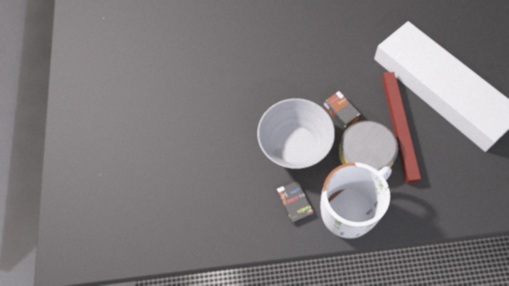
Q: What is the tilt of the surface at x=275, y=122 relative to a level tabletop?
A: Approx. 62 degrees
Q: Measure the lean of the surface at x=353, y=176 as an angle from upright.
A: Approx. 2 degrees
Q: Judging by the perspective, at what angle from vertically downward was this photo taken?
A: Approx. 24 degrees
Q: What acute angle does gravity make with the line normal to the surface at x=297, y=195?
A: Approx. 0 degrees
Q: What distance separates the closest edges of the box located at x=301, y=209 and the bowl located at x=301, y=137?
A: Approx. 0.9 inches
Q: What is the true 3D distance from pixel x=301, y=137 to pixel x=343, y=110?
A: Approx. 3.1 inches
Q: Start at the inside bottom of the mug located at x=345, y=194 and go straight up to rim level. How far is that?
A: Approx. 3.5 inches
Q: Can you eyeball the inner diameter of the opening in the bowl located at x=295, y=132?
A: Approx. 4.4 inches
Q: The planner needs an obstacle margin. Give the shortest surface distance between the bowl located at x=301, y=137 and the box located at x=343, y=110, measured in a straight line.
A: Approx. 1.3 inches
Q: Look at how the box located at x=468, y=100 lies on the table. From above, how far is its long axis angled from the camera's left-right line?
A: Approx. 49 degrees
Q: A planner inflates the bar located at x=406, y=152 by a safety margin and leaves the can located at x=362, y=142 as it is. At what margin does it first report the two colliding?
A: Approx. 0.3 inches
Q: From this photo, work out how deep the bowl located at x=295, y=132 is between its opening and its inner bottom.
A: Approx. 1.8 inches
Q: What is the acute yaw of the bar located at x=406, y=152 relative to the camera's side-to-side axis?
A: Approx. 85 degrees
